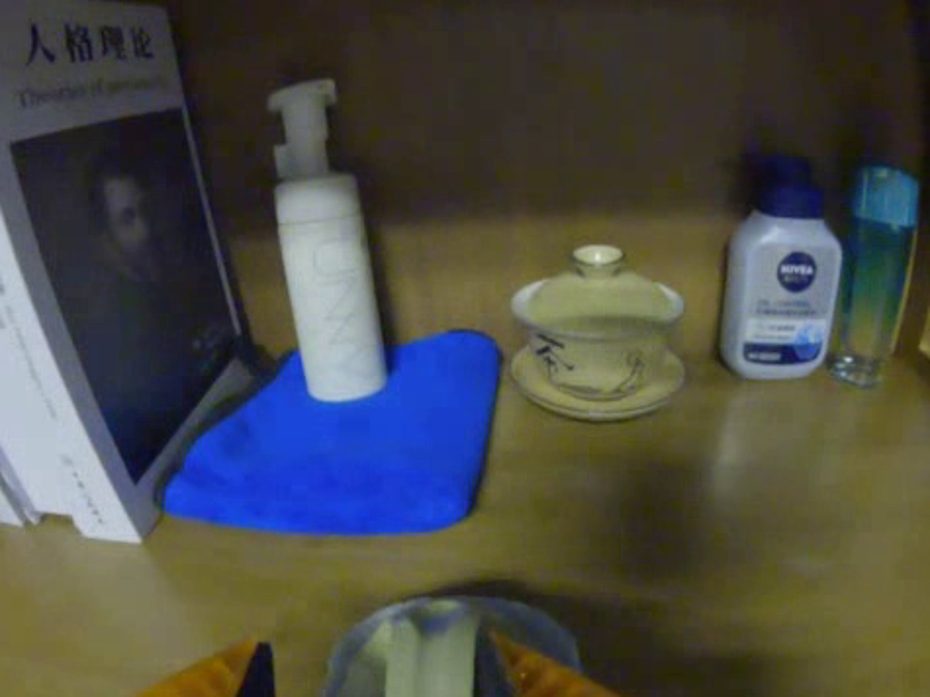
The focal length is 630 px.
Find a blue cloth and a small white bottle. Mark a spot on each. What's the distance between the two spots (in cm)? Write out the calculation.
Blue cloth: at (314, 466), depth: about 25.2 cm
Small white bottle: at (784, 247), depth: about 25.3 cm
Gap in the image plane: about 25.0 cm
Depth gap = 25.3 - 25.2 = 0.1 cm
Straight-line distance = sqrt(gap in the image plane^2 + depth gap^2) = sqrt(25.0^2 + 0.1^2) = 25.0 cm
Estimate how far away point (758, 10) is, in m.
0.218
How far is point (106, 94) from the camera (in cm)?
23.5
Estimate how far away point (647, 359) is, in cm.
26.5
